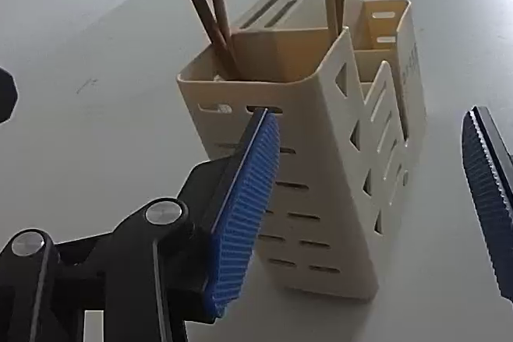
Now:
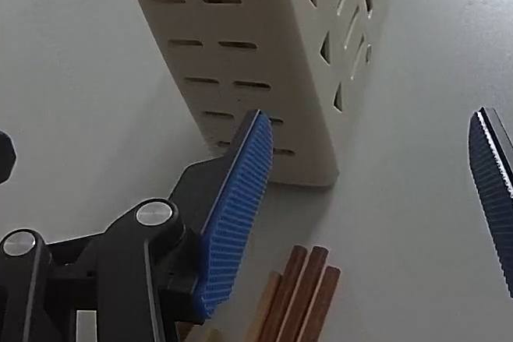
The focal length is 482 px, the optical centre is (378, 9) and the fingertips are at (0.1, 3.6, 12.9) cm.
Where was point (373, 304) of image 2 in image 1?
out of view
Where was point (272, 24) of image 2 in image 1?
[322, 171]
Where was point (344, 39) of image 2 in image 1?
[384, 171]
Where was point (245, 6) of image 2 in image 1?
[298, 156]
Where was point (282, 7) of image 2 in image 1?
[331, 157]
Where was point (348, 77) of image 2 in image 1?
[387, 203]
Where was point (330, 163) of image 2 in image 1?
[371, 279]
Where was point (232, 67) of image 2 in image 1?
[287, 202]
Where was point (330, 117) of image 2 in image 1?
[371, 240]
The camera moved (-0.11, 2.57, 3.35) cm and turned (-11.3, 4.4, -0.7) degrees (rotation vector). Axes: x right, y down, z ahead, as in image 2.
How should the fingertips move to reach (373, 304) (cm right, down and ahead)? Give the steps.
In image 1: out of view, so can't triangulate
Depth by eye ≈ 19.3 cm
Right of the camera ≈ -0.2 cm
Down from the camera ≈ 13.7 cm
Offset = (right, down, depth) - fingertips = (-0.2, 13.7, 19.3) - (0.1, 3.6, 12.9) = (-0.3, 10.1, 6.4) cm
Between the fingers? no
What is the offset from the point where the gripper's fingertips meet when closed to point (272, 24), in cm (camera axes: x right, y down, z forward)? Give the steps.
In image 1: (322, 171)
Lens distortion: too large to triangulate
Depth by eye ≈ 18.8 cm
Right of the camera = (x - centre x) * depth / focal length = (272 - 378) * 18.8 / 482 = -4.1 cm
Down from the camera = (y - centre y) * depth / focal length = (24 - 9) * 18.8 / 482 = 0.6 cm
Offset = (right, down, depth) - fingertips = (-4.1, 0.6, 18.8) - (0.1, 3.6, 12.9) = (-4.2, -3.0, 5.9) cm
Between the fingers? no
